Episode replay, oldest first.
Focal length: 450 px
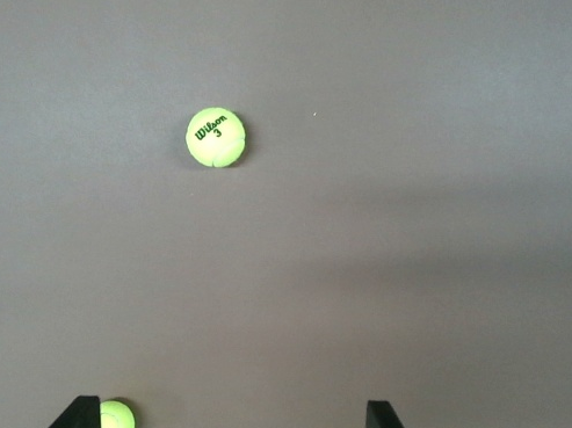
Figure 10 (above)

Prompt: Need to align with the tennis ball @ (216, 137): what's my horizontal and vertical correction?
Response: 42 mm to the left / 164 mm up.

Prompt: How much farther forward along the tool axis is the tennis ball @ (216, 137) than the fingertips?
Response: 352 mm.

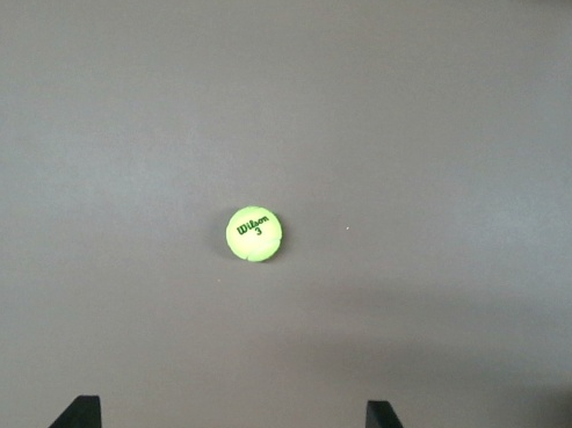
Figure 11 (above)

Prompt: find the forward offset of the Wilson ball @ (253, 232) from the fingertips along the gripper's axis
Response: 378 mm.

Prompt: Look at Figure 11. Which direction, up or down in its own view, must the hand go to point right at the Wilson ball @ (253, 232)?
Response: Up.

